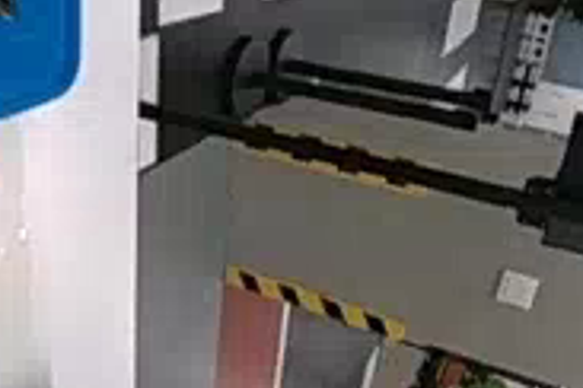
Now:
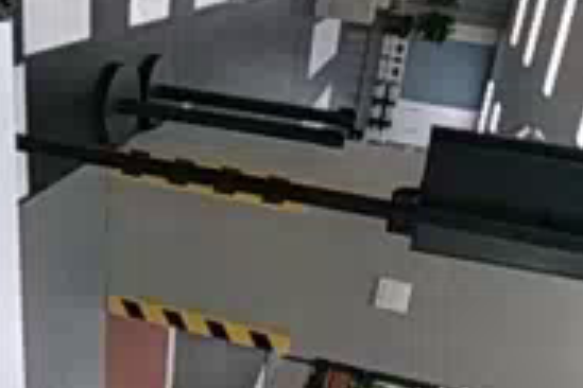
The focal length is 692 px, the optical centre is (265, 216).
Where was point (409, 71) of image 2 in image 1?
[553, 52]
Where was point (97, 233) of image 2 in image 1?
[219, 204]
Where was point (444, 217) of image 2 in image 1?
[582, 212]
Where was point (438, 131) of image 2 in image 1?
[582, 119]
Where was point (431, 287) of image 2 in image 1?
[561, 285]
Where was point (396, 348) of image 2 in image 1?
[516, 345]
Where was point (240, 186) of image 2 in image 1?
[364, 165]
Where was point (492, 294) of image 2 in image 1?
out of view
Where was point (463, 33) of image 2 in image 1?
out of view
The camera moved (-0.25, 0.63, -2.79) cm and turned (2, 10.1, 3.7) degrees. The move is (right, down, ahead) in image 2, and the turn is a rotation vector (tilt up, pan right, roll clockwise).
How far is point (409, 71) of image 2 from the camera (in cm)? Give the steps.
Same point in image 1: (553, 52)
Lens distortion: small
With the camera's turn undone = (553, 52) rotated by (-2, -10.1, -3.7) degrees = (407, 72)
Parallax in x = 407 - 409 = -2 px, too small to triangulate
Depth ≈ 1183.9 cm
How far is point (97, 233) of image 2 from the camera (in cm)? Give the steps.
Same point in image 1: (219, 204)
Lens distortion: small
With the camera's turn undone = (219, 204) rotated by (-2, -10.1, -3.7) degrees = (94, 235)
Parallax in x = 94 - 97 = -3 px, too small to triangulate
Depth ≈ 268.6 cm
